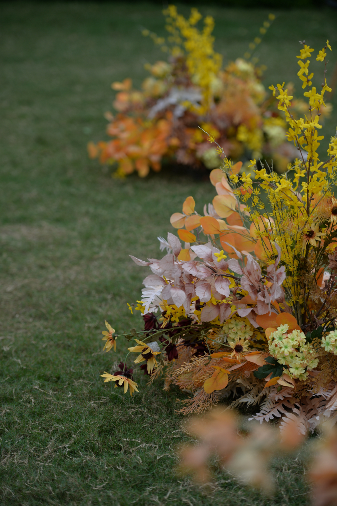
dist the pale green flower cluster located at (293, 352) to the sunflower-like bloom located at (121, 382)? approximately 0.34 m
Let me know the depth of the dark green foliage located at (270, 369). approximately 1.37 m
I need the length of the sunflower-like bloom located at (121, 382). approximately 0.08 m
